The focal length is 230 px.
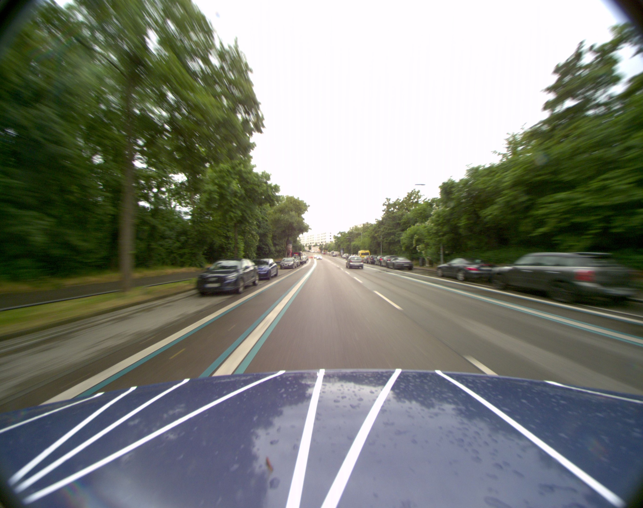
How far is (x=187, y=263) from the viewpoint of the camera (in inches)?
842

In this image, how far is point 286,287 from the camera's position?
12.1 meters

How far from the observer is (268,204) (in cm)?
1779

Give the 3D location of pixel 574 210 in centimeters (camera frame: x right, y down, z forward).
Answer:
(1093, -197, 978)

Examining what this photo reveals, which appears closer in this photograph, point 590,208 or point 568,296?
point 568,296

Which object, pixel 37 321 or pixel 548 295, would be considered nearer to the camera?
pixel 37 321

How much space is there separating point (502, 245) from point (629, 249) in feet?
29.0

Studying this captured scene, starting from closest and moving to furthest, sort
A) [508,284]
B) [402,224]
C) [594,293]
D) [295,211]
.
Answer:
[594,293], [508,284], [402,224], [295,211]

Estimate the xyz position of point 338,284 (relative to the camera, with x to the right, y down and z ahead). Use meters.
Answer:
(0.86, 1.54, 12.40)

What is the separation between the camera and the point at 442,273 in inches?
582

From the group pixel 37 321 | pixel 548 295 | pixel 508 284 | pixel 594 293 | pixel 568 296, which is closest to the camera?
pixel 37 321

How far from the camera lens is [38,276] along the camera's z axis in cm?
979

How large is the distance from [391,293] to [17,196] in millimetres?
15082

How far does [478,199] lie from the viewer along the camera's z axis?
641 inches

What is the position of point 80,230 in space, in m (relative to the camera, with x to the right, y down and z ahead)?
(-12.12, -1.30, 11.29)

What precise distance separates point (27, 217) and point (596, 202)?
2366 centimetres

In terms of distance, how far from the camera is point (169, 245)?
21.5m

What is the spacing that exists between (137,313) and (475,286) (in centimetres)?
1406

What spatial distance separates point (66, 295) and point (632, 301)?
19.3 meters

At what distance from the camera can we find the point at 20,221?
8.35m

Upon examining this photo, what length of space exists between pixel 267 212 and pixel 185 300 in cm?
3590

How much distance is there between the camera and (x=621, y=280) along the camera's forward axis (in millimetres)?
6332

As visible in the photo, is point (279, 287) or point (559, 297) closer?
point (559, 297)
